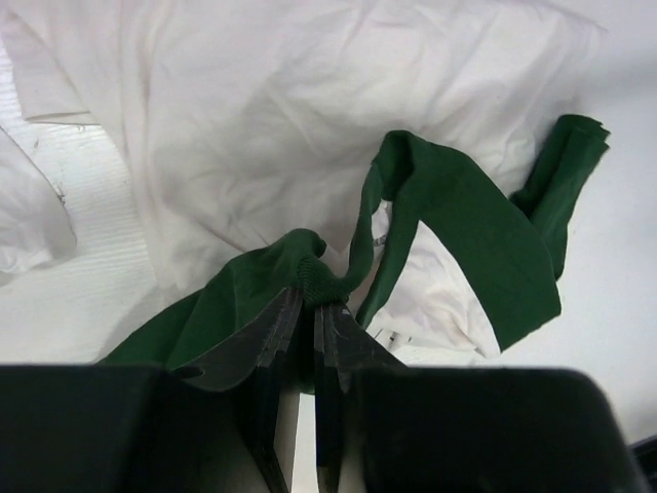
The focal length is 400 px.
Point (563, 414) appears at a camera distance of 31 mm.
Of the two, point (619, 28) and point (144, 123), the farther is point (619, 28).
From the viewpoint of this photo, point (441, 351) is 371 mm away.
The actual distance between point (144, 123) and point (441, 351) is close to 309 mm.
Looking through the camera, point (415, 190) is about 278 mm away.
